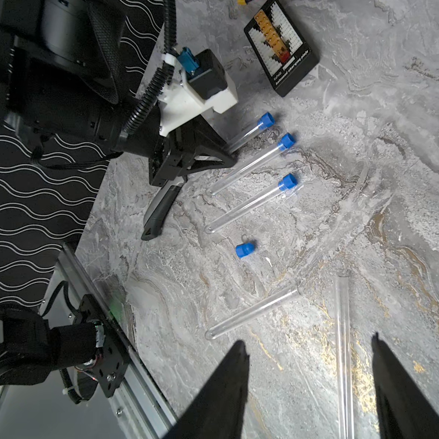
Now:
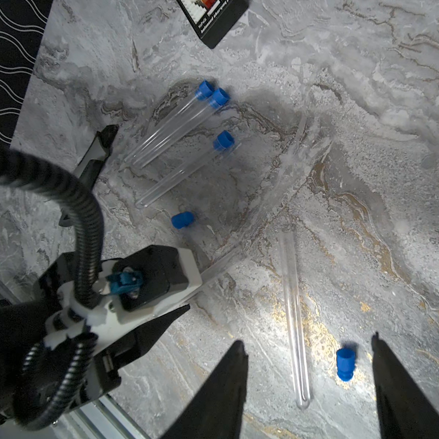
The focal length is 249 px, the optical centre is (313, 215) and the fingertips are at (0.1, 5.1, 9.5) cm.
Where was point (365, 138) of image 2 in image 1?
[428, 195]
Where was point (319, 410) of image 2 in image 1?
out of view
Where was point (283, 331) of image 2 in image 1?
[331, 374]
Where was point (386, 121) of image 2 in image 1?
out of view
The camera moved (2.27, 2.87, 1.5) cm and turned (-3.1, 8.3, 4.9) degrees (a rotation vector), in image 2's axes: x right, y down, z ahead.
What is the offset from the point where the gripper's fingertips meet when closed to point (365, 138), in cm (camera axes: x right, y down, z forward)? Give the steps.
In image 1: (428, 195)
Lens distortion: small, but non-square pixels can throw off triangulation
Depth by eye ≈ 23.4 cm
Right of the camera ≈ 5.0 cm
Down from the camera ≈ -6.8 cm
Offset = (right, down, depth) − fingertips = (5.0, -6.8, 23.4) − (0.1, 5.1, 9.5) = (4.9, -11.9, 13.9) cm
If I closed now, would that point be between the fingertips? no
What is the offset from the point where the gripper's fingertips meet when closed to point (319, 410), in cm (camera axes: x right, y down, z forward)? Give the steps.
In image 1: out of view, so can't triangulate
Depth by eye ≈ 22.4 cm
Right of the camera ≈ 0.6 cm
Down from the camera ≈ 16.4 cm
Offset = (right, down, depth) − fingertips = (0.6, 16.4, 22.4) − (0.1, 5.1, 9.5) = (0.5, 11.3, 12.9) cm
If I closed now, would that point be between the fingertips? no
